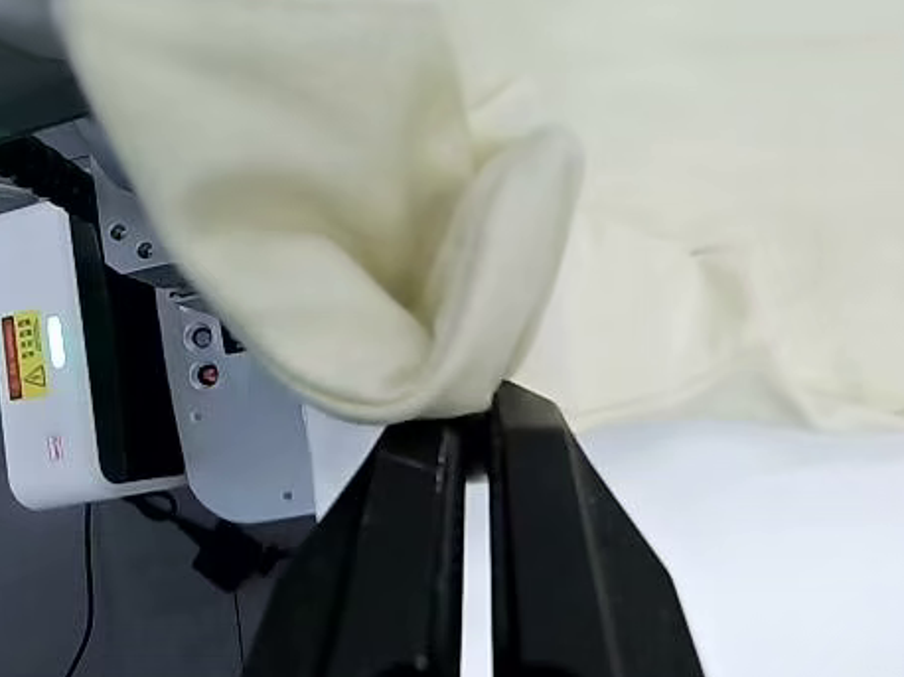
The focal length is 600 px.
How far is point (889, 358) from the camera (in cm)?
17.9
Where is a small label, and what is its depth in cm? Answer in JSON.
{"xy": [20, 330], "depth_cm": 65.8}
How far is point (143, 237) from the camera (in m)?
0.356
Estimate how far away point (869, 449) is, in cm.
18.1
